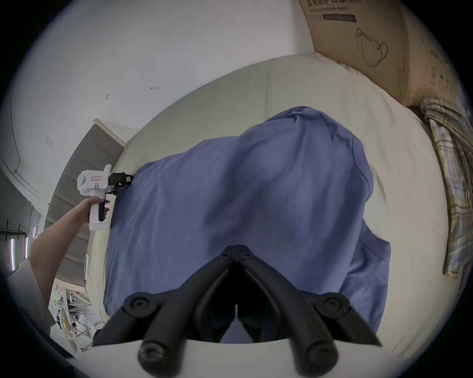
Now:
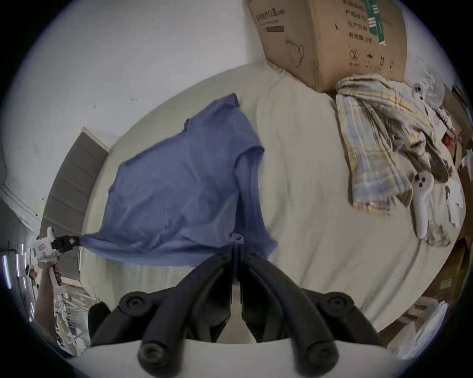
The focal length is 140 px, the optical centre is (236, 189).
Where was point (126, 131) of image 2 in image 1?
[147, 124]
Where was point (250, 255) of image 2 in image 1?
on the gripper
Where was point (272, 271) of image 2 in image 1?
on the gripper
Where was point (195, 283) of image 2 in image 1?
on the gripper
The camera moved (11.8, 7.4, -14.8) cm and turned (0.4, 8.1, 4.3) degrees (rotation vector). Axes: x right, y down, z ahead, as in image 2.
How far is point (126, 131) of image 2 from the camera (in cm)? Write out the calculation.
In image 1: (147, 124)
Lens distortion: too large to triangulate
Depth by eye ≈ 87.0 cm
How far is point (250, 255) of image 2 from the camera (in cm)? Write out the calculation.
In image 1: it moves with the camera, so can't triangulate
Depth by eye ≈ 8.8 cm
